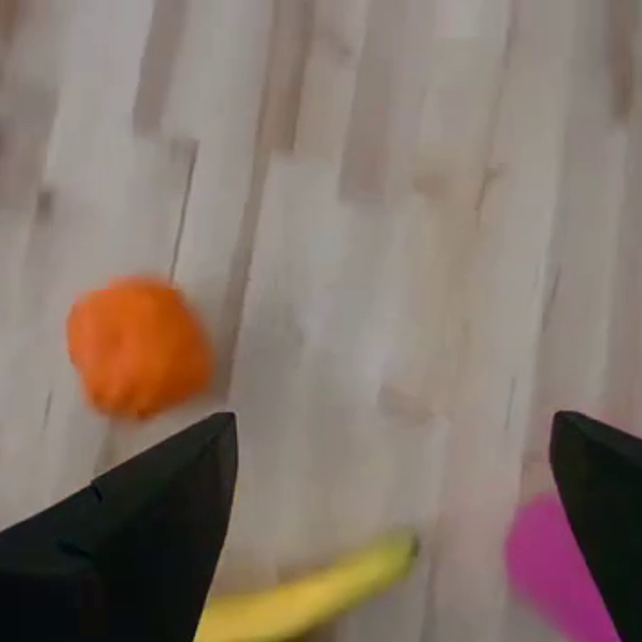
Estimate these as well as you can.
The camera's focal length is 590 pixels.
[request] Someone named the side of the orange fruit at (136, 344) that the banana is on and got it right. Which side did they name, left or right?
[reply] Right.
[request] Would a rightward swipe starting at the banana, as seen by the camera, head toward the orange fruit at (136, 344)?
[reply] No.
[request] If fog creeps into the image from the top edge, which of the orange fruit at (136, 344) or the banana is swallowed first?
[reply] The orange fruit.
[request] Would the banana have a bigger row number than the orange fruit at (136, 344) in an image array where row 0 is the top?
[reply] Yes.
